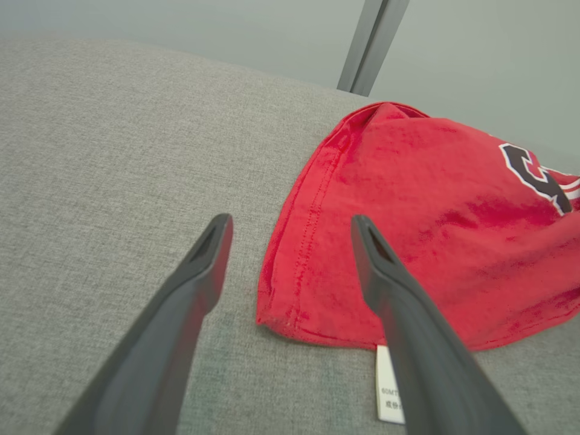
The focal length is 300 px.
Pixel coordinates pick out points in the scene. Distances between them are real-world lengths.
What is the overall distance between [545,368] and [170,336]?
200 mm

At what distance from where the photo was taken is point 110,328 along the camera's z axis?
12.7 cm

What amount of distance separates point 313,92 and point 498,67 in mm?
528

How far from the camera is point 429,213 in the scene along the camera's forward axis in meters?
0.175

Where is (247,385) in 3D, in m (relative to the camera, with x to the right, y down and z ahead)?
(-0.018, 0.072, 0.126)

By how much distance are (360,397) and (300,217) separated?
0.098m

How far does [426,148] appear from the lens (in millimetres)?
201

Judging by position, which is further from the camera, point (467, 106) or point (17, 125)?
point (467, 106)

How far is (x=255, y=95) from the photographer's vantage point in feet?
0.955

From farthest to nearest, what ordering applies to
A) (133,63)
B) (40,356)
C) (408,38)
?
(408,38), (133,63), (40,356)

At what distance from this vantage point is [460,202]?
17.7 cm

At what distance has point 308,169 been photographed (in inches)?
8.39

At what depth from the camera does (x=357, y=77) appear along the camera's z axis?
63.9 centimetres

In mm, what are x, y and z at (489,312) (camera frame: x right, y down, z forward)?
(110, 52, 163)

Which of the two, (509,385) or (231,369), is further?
(509,385)

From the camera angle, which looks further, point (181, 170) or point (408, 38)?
point (408, 38)

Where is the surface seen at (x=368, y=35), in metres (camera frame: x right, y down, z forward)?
(0.160, -0.369, 0.576)

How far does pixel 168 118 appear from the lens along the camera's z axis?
0.230 meters

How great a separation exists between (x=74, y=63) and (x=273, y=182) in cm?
23.8

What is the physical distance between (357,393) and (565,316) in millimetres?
141

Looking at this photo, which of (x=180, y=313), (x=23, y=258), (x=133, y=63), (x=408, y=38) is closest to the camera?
(x=180, y=313)

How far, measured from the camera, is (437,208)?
0.577ft

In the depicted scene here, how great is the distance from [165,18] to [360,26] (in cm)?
39.0
